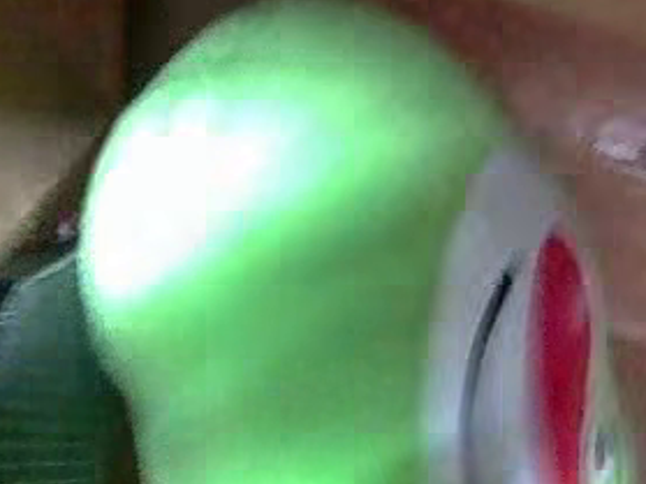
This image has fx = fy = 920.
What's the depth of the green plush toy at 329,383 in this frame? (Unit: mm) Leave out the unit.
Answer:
75
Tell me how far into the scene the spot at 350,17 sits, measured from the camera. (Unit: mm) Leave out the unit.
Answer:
86
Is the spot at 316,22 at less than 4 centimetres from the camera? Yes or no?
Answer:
no
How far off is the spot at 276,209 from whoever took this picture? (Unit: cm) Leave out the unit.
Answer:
7.6
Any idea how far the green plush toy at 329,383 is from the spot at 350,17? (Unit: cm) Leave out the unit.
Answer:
3.5
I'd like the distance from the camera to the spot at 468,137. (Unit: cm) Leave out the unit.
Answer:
8.2
